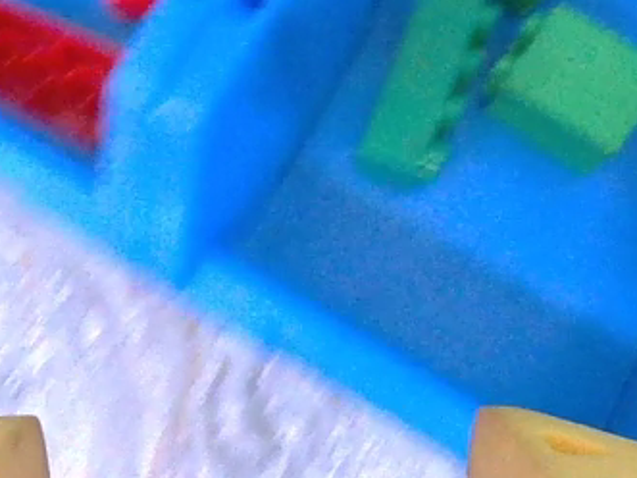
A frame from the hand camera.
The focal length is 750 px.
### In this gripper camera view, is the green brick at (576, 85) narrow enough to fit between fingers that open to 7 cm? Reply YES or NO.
YES.

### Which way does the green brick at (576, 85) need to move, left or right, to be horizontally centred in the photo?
Left.

